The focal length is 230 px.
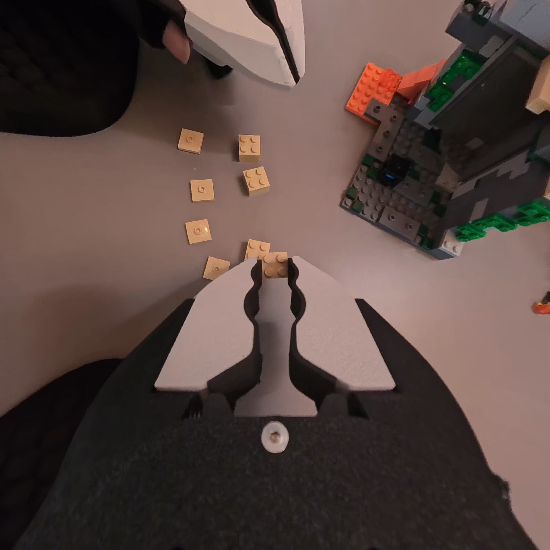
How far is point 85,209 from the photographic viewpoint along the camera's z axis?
165 mm

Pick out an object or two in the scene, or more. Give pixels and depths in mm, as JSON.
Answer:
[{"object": "orange plate", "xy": [372, 89], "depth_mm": 198}]

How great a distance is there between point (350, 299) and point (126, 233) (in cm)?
16.1

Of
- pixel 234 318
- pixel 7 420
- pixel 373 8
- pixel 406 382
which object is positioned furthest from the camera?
pixel 373 8

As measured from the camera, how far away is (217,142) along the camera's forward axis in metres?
0.181

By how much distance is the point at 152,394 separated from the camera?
2.42 inches

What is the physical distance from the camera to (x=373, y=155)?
0.188 metres

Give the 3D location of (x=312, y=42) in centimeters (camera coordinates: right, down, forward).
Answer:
(3.2, -20.0, 19.9)

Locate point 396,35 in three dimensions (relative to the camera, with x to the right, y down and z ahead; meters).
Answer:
(0.110, -0.218, 0.210)

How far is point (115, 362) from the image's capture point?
5.98 inches

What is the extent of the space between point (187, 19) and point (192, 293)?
0.471 feet

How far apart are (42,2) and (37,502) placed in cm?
31.3

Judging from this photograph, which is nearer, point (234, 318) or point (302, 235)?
point (234, 318)

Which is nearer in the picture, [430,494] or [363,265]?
[430,494]

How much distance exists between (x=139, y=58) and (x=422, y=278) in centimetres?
28.5

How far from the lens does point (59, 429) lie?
0.435ft

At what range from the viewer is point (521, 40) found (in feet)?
0.423

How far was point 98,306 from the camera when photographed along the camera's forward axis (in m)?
0.159
